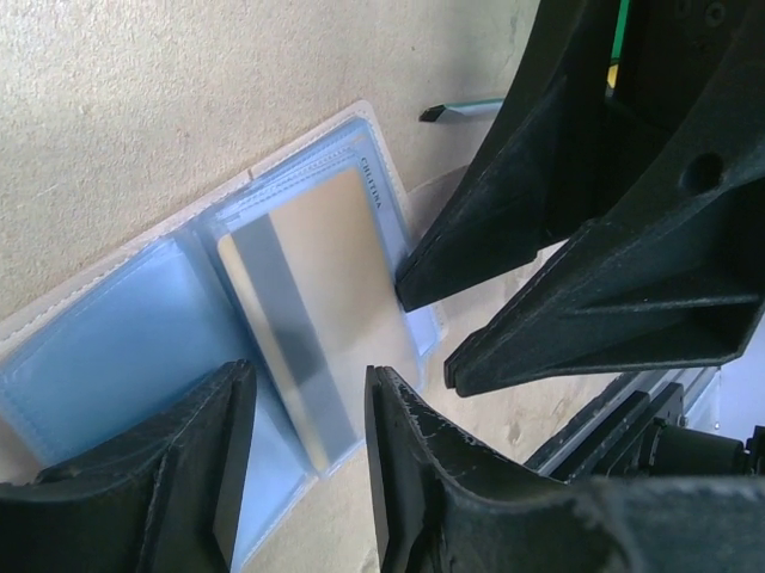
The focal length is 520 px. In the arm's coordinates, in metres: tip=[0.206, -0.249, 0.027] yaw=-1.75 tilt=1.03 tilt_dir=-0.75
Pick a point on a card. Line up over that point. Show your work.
Card: pixel (323, 281)
Going straight down, the gripper lands at: (288, 370)
Gap right in the picture ≈ 0.010 m
Gap up in the picture ≈ 0.026 m
Picture right, in the arm's axes = (cos(yaw), sin(yaw)) = (cos(-1.75), sin(-1.75)) = (-0.178, -0.984)
Picture up, in the arm's axes = (-sin(yaw), cos(yaw)) = (0.984, -0.178)
Move = gap right * picture right + gap up * picture up = 0.010 * (-0.178, -0.984) + 0.026 * (0.984, -0.178) = (0.024, -0.014) m
Target = tip + move = (0.206, -0.249) + (0.024, -0.014) = (0.230, -0.263) m
Distance to move = sqrt(0.024^2 + (-0.014)^2) = 0.028 m
Lined up to begin with (within 0.02 m)? 0.028 >= 0.02, so no
